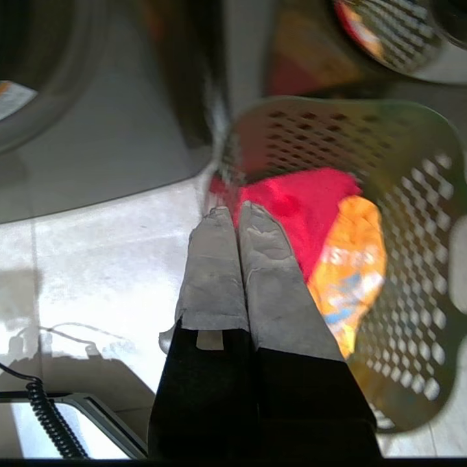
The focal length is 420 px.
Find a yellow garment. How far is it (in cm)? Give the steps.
Position in the image: (347, 276)
Edges: (317, 262), (380, 288)
Apparent size = √((380 − 317)² + (288 − 262)²) = 68 px
Physical size ≈ 10.2 cm
Distance from the camera = focal length × physical size ÷ apparent size = 420 × 10.2 ÷ 68 = 63.0 cm
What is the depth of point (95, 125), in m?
0.54
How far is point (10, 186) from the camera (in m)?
0.66
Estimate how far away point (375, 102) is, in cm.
51.5
